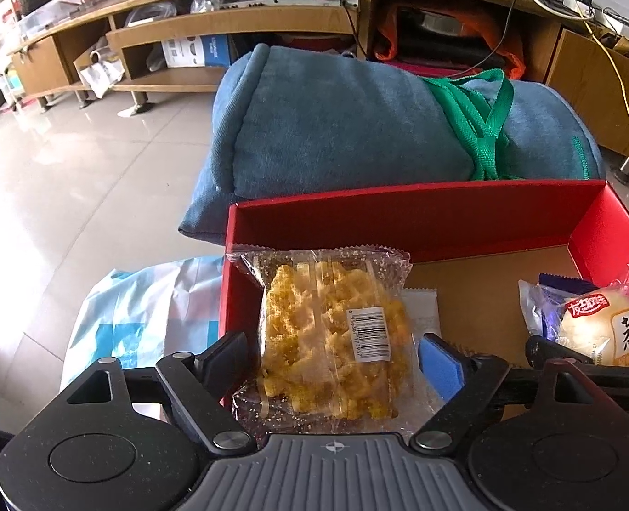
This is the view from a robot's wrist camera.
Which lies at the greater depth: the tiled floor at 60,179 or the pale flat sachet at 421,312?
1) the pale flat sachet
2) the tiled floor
2)
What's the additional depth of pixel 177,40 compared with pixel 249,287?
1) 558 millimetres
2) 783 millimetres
1)
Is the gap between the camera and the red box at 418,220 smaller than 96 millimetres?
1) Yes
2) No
2)
